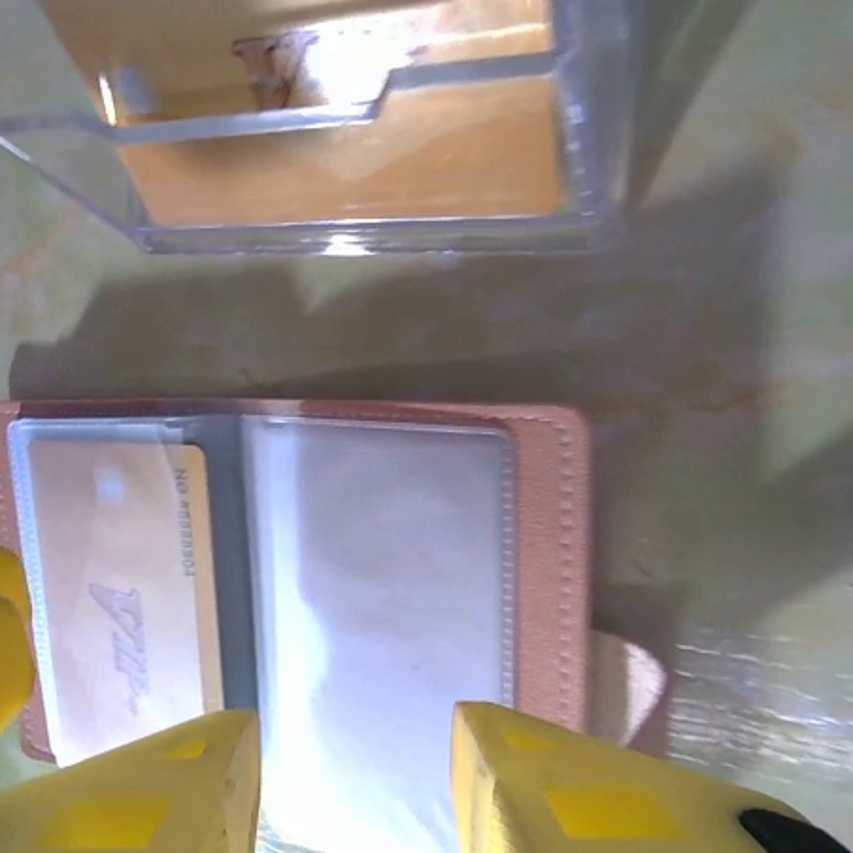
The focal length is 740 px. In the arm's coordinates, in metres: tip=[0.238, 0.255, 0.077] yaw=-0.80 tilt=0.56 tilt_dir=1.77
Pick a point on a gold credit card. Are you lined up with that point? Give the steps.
Gold credit card: pixel (123, 561)
Spot straight below the gripper: (480, 610)
Error right in the image ≈ -0.085 m
Error up in the image ≈ 0.002 m
Image right, in the arm's axes = (cos(yaw), sin(yaw)) = (cos(-0.80), sin(-0.80)) = (0.697, -0.717)
Image up, in the arm's axes = (-sin(yaw), cos(yaw)) = (0.717, 0.697)
Move = error right * image right + error up * image up = -0.085 * (0.697, -0.717) + 0.002 * (0.717, 0.697) = (-0.058, 0.062) m
Target = tip + move = (0.238, 0.255) + (-0.058, 0.062) = (0.180, 0.317) m
Distance to move = sqrt((-0.058)^2 + 0.062^2) = 0.085 m
Lined up (within 0.02 m)? 0.085 >= 0.02, so no
